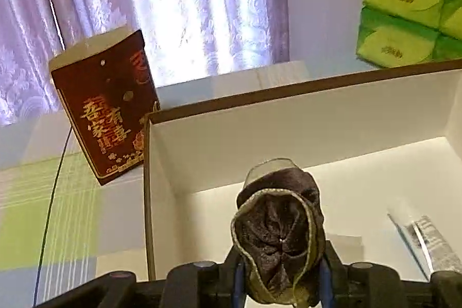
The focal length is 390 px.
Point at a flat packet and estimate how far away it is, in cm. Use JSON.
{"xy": [430, 243], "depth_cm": 33.5}
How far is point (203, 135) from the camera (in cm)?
36.2
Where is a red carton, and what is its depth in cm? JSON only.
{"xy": [108, 109], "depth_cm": 36.2}
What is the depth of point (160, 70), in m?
1.427
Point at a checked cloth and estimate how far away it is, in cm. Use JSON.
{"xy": [31, 217], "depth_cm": 38.5}
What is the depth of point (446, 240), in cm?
35.9
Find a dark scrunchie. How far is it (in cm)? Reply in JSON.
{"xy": [280, 238], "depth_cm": 12.1}
